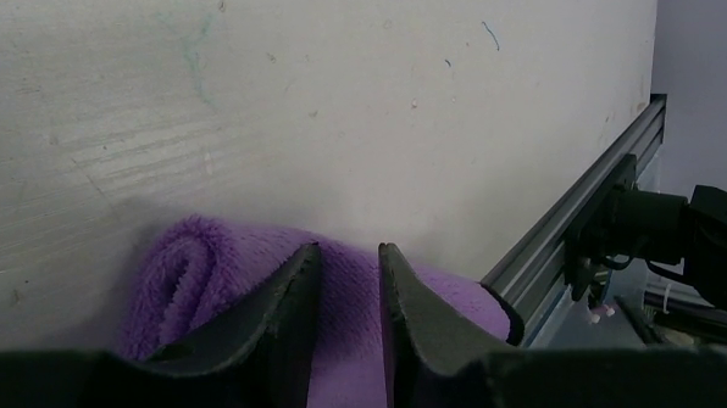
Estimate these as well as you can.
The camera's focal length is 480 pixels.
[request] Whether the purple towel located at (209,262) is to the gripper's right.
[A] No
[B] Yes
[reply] [A]
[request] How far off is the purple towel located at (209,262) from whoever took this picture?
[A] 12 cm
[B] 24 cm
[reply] [A]
